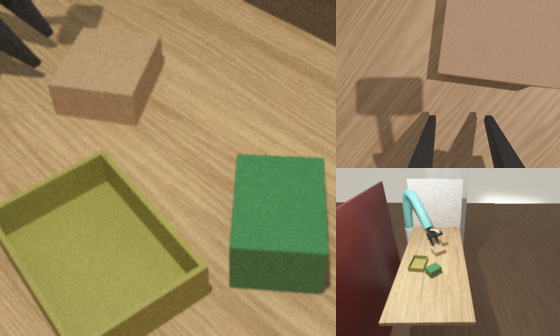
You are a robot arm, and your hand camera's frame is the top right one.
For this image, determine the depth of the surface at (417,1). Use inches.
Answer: Approximately 5.3 in
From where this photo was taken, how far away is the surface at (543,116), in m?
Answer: Approximately 0.132 m
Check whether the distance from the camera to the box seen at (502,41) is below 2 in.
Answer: No
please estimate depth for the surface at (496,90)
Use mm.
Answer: Approximately 134 mm
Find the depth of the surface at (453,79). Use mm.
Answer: Approximately 136 mm
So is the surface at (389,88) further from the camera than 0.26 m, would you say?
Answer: No
